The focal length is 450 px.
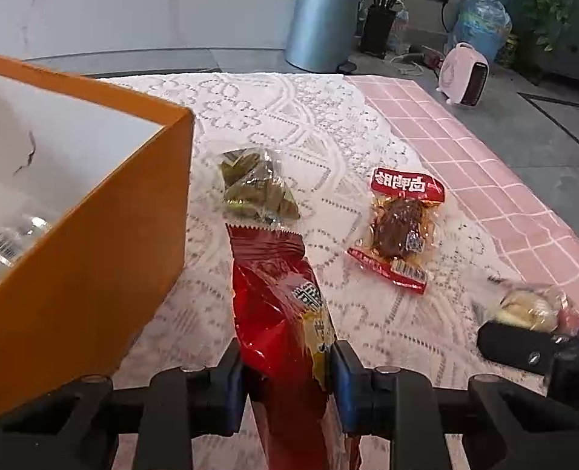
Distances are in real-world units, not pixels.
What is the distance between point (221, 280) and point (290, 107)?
10.16 inches

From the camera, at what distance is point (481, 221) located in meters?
0.395

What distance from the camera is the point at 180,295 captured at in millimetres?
268

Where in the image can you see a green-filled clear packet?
(258, 195)

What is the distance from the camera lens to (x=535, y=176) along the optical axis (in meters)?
1.388

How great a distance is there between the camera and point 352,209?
1.194ft

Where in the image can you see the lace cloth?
(294, 113)

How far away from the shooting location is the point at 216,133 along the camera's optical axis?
409 millimetres

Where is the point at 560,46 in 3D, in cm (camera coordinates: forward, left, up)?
(213.8, -158.3, 111.6)

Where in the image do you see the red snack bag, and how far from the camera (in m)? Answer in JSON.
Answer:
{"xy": [288, 331], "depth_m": 0.118}

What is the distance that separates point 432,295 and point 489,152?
28.0 centimetres

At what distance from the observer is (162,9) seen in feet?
4.615

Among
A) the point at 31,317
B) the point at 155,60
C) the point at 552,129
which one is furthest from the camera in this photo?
the point at 552,129

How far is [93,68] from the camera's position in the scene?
4.412 feet

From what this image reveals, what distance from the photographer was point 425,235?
0.344 metres

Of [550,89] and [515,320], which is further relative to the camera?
[550,89]

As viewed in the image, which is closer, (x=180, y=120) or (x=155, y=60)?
(x=180, y=120)

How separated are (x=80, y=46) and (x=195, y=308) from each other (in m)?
1.494

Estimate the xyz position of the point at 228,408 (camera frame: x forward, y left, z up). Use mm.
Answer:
(98, 14, -40)

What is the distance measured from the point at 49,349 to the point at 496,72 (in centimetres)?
257.5

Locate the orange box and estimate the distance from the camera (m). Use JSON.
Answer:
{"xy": [100, 276], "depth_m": 0.175}
